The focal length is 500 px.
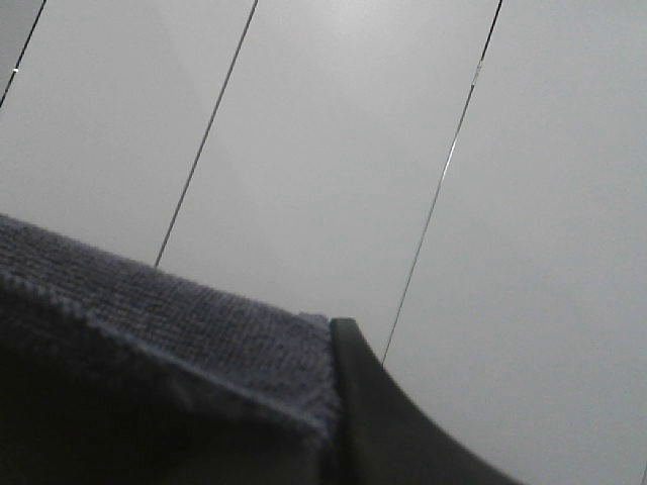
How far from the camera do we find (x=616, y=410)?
557 millimetres

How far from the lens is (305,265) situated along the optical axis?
575 mm

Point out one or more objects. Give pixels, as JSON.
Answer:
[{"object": "towel", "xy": [152, 312]}]

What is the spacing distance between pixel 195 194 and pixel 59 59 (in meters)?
0.228

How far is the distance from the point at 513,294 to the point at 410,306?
0.114 meters

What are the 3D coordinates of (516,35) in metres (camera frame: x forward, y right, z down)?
(0.582, 0.219, -0.216)

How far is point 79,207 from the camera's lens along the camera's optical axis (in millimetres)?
590

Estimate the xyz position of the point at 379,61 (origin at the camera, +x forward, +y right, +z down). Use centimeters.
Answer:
(58.5, 6.4, -18.9)

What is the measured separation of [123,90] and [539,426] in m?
0.602

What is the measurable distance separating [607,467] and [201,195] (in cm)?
54.0

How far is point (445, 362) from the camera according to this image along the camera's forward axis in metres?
0.565

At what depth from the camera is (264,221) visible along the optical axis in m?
0.580

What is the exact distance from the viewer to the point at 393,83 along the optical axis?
1.912 feet

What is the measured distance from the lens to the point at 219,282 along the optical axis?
0.579 meters

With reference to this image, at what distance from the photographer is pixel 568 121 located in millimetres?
575
